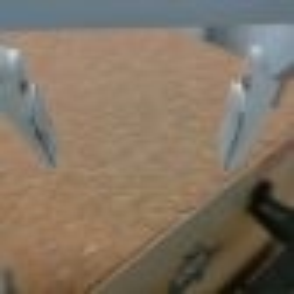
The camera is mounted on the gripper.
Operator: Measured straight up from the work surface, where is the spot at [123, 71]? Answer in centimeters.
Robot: 0.0 centimeters.
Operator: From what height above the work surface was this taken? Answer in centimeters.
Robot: 23.2 centimeters.
